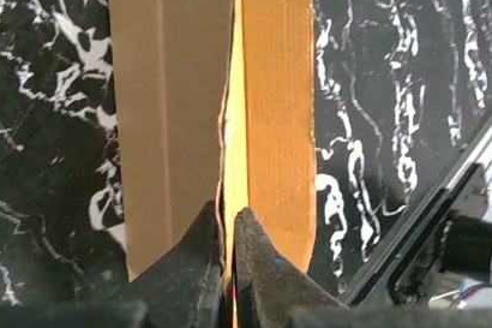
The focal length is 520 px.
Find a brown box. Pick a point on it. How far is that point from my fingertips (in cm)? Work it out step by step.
Where the fingertips would meet: at (229, 214), depth ≈ 14.9 cm
Brown box: at (192, 150), depth ≈ 20.9 cm
Forward = object depth − fingertip depth = 20.9 − 14.9 = 6.0 cm
Right of the fingertips ≈ -1.6 cm
Down from the fingertips ≈ -1.8 cm
Straight-line distance = √(forward² + right² + down²) = √(6.0² + (-1.6)² + (-1.8)²) = 6.5 cm
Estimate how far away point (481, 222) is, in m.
0.518
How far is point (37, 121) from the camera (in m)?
0.237
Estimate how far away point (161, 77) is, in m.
0.224
